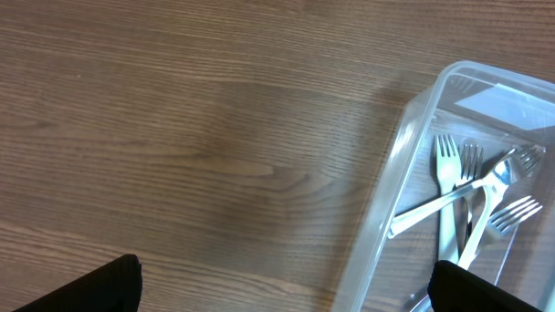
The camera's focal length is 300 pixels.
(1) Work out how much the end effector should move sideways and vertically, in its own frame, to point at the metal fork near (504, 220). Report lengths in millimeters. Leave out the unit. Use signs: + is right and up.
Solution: 238, -125
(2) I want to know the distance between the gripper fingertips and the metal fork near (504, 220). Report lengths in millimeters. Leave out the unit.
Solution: 332
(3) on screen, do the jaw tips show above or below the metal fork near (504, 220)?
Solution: below
